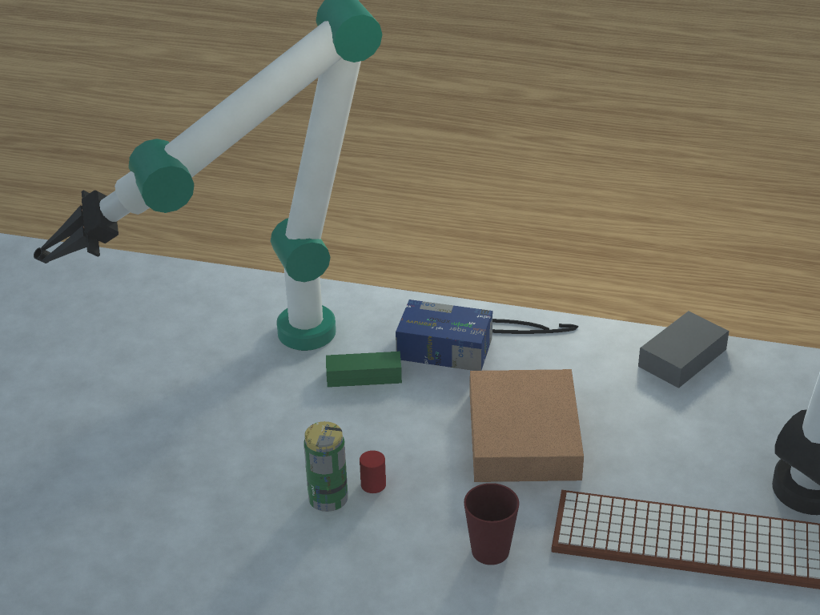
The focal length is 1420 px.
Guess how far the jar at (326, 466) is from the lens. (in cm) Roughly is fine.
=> About 223 centimetres.
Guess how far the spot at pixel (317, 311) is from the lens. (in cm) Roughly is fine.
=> About 262 centimetres.
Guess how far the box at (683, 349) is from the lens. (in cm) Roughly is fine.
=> About 254 centimetres.
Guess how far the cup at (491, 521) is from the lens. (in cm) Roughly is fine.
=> About 213 centimetres.
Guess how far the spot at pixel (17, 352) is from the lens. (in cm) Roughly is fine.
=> About 265 centimetres.
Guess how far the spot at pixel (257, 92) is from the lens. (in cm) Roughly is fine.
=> About 226 centimetres.
